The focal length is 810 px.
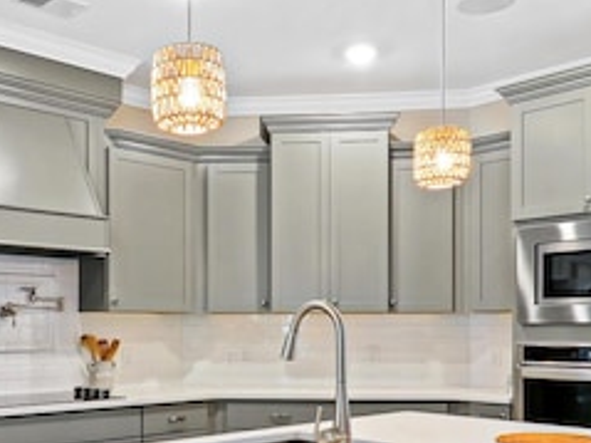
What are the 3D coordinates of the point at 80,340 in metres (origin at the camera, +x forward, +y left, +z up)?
(4.46, 1.23, -0.67)

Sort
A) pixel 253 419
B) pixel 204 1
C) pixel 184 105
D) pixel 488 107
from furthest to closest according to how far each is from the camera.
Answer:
pixel 488 107, pixel 253 419, pixel 204 1, pixel 184 105

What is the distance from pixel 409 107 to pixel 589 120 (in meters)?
1.29

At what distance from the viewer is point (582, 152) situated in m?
4.16

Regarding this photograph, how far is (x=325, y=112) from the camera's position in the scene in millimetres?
5175

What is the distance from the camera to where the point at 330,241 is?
485 cm

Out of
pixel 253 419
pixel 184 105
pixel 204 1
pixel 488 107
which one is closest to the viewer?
pixel 184 105

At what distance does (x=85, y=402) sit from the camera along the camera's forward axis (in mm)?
3797

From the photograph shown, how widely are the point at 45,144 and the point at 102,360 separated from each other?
1246mm

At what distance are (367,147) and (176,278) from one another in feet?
4.40

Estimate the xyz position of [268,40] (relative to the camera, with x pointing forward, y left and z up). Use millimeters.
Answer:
(4236, 159, 881)

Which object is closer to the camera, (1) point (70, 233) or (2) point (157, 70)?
(2) point (157, 70)

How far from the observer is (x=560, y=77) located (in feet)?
13.9

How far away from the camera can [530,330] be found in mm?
4196

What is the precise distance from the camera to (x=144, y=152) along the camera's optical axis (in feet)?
15.2

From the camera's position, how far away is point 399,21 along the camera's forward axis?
4092 mm

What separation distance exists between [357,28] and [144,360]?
7.29 feet

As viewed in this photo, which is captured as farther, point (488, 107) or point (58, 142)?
point (488, 107)

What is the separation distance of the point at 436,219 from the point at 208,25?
1.77m

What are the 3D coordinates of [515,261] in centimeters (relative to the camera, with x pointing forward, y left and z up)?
(434, -110, -22)

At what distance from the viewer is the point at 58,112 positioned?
4152 millimetres

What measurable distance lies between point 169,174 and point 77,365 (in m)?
1.23

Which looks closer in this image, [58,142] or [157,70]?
[157,70]
